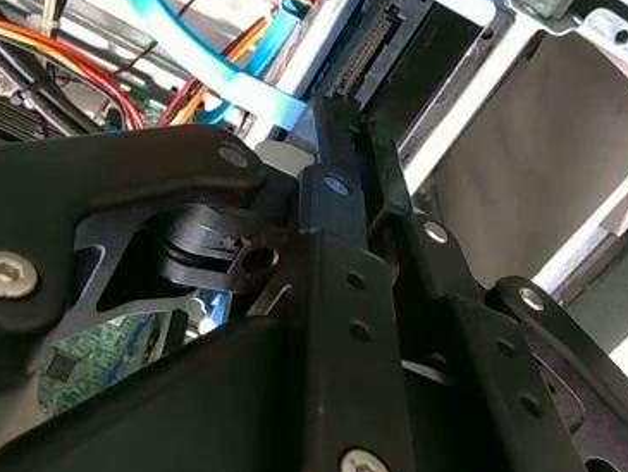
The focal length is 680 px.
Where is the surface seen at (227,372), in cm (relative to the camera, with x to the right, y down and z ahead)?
(-1.0, 1.5, 7.8)

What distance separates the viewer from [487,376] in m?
0.09

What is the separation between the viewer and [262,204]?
11.6 centimetres

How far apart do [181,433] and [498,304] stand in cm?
6.5

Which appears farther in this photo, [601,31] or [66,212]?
[601,31]

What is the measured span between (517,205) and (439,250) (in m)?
0.14

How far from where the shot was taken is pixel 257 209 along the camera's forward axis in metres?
0.12

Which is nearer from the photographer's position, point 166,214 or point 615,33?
point 166,214

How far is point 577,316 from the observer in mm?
171

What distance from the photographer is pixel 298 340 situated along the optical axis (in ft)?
0.27

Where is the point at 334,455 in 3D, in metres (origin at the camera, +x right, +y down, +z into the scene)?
(0.002, 0.021, 0.067)

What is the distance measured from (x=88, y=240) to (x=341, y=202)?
0.149 ft

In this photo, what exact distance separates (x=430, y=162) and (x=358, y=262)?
0.262ft

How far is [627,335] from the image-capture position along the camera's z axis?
0.17 m

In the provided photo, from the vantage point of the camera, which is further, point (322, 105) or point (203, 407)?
point (322, 105)

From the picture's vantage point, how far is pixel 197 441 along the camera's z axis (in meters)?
0.07

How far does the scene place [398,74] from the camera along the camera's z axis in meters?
0.16

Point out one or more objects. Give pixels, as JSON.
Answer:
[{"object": "blue data cable", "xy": [193, 40]}]
